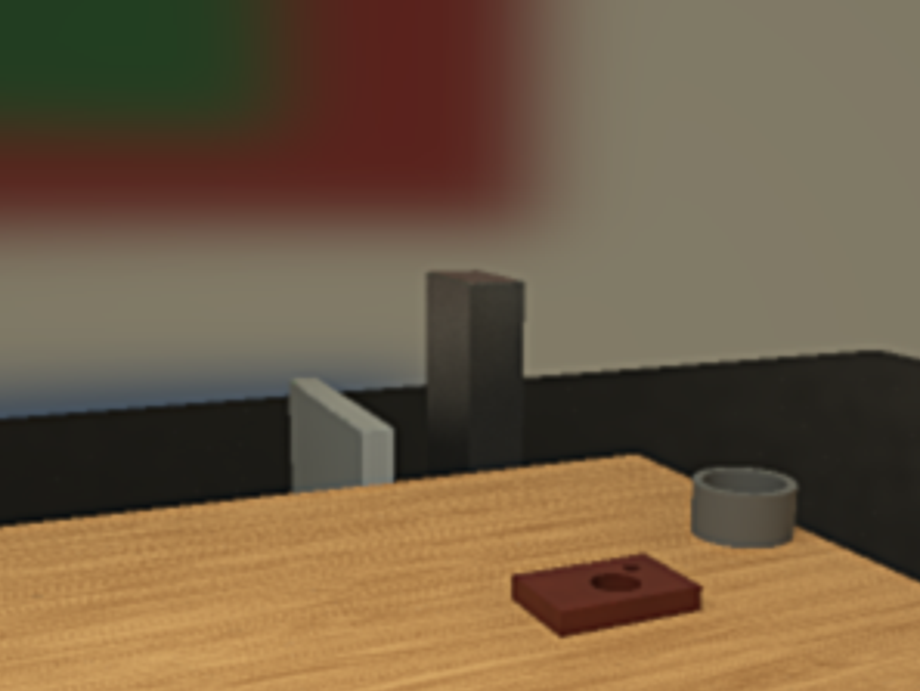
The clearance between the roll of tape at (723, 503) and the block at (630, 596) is 4.2 inches.
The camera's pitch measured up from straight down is 81 degrees.
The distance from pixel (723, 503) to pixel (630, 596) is 7.8 inches.
